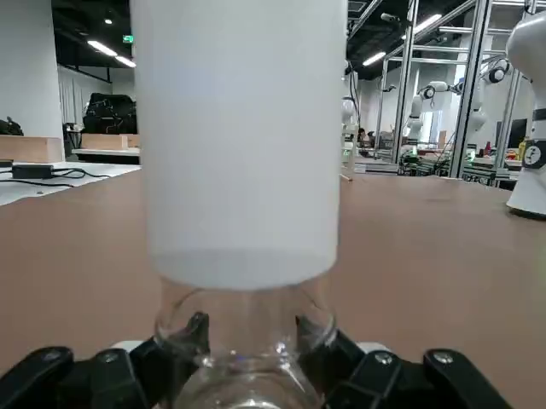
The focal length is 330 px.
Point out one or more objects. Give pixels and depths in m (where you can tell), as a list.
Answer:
- white lid (239, 136): 0.090 m
- clear bottle (244, 342)

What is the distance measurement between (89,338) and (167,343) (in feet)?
0.467

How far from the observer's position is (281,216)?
0.320 feet

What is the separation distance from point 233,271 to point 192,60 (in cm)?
6.0

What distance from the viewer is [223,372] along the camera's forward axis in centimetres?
10.8

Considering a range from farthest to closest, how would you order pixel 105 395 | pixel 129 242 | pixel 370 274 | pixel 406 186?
pixel 406 186 → pixel 129 242 → pixel 370 274 → pixel 105 395

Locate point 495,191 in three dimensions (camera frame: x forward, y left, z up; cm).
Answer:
(103.1, -69.4, 5.6)

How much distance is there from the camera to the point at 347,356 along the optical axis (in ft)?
0.347

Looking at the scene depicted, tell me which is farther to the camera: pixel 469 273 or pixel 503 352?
pixel 469 273

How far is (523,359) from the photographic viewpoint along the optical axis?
215mm

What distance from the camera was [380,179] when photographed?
46.95 inches

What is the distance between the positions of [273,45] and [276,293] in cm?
7.3

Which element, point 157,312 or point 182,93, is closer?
point 182,93

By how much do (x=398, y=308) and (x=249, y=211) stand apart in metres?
0.226

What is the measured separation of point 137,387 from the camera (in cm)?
8.1

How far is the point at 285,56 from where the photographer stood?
3.50 inches

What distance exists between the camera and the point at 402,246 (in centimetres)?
43.4

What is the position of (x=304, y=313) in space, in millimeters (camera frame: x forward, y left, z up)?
(113, -10, -36)
